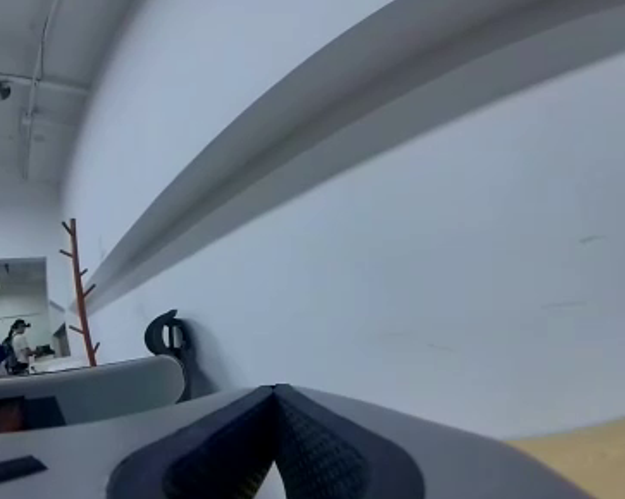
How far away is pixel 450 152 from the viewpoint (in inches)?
18.13

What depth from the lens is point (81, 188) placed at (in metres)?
1.397

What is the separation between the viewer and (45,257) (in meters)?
2.273

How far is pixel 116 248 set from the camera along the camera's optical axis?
0.976 m

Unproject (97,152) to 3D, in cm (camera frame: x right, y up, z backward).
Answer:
(-123.8, 59.3, -116.9)

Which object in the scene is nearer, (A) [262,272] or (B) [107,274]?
(A) [262,272]

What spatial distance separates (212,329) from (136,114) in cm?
90.5

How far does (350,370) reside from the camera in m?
0.566

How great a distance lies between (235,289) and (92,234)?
112.7 centimetres

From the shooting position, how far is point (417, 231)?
497mm

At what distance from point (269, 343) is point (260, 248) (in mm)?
268

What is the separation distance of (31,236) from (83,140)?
200.5cm

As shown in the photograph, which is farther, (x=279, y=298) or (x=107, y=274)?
(x=107, y=274)

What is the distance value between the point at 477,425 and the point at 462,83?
2.169 ft

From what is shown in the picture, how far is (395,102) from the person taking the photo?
0.508 m

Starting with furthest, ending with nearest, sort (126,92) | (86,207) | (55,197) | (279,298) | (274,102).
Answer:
(55,197) → (86,207) → (126,92) → (279,298) → (274,102)

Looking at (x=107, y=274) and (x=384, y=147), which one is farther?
(x=107, y=274)

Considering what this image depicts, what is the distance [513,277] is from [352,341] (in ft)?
1.138

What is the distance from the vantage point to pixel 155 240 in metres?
1.041

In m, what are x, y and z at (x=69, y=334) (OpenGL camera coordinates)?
(-3.087, -1.096, -2.386)

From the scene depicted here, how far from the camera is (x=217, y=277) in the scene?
31.89 inches

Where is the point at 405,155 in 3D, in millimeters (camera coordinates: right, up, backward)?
(189, 188, -504)

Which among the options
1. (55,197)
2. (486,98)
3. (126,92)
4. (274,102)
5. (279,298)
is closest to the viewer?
(486,98)
